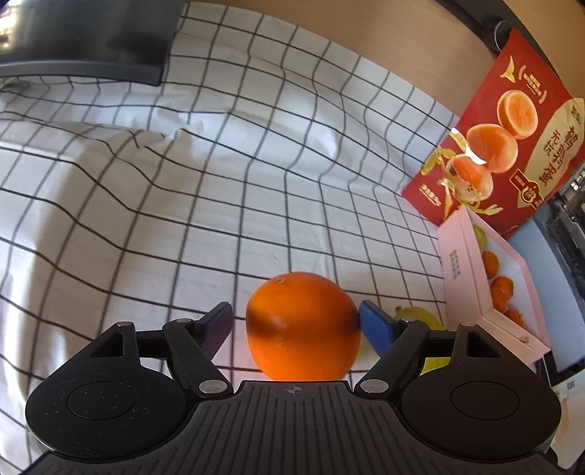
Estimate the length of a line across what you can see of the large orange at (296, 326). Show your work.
Physical size ≈ 5.9 cm
Endpoints: (246, 329), (358, 324)
Size in the image = sqrt((358 - 246)^2 + (329 - 324)^2) = 112 px
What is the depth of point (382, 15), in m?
0.251
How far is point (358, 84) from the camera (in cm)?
32.9
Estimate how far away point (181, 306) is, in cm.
18.1
